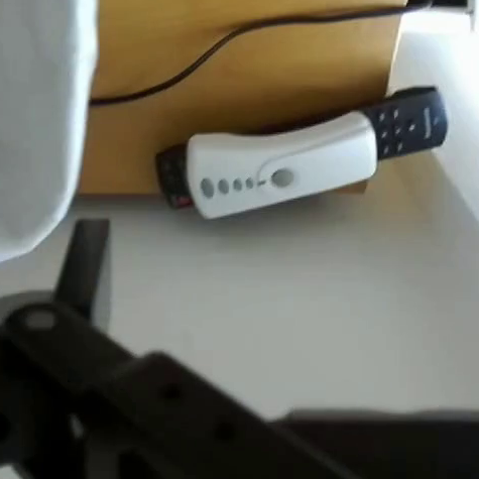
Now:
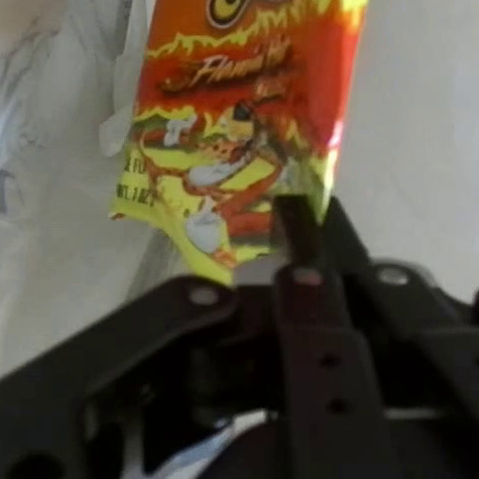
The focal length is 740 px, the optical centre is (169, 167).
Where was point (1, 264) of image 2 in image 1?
out of view
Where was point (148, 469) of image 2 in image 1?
on the gripper
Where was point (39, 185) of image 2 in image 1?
out of view
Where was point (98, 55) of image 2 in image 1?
out of view
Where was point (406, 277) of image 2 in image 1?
on the gripper
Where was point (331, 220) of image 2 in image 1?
on the gripper
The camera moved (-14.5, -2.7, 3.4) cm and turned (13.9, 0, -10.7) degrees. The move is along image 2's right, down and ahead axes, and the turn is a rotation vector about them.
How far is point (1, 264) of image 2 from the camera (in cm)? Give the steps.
Match in image 1: out of view, so can't triangulate
Estimated depth ≈ 23.7 cm
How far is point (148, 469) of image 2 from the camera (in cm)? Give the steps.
Match in image 1: it moves with the camera, so can't triangulate
Estimated depth ≈ 11.3 cm
